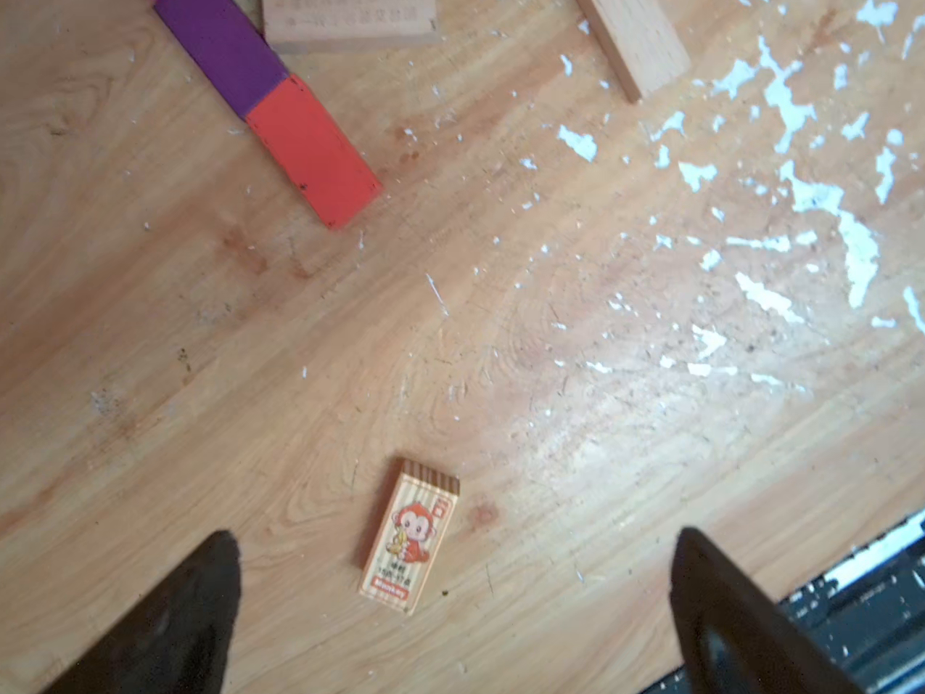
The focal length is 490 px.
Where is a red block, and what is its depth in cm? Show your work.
Location: (309, 145)
Endpoints: (270, 94), (358, 210)
Size in pixels = sqrt((358 - 270)^2 + (210 - 94)^2) = 146 px
True size ≈ 6.1 cm
Distance = focal length * true size / size in pixels = 490 * 6.1 / 146 = 20.5 cm
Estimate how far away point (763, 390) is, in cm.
23.2
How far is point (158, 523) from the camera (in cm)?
24.5
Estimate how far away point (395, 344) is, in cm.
23.5
